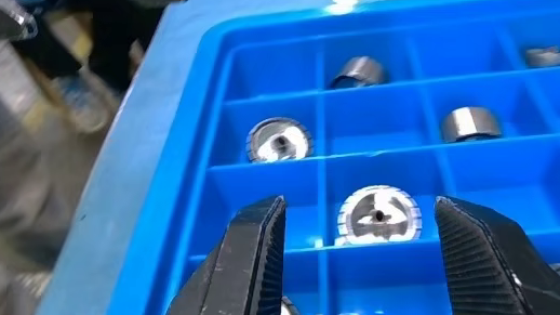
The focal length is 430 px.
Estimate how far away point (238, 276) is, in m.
0.069
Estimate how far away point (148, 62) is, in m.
0.329
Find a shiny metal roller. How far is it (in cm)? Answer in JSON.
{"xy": [465, 125], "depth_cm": 19.9}
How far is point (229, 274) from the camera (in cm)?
7.0
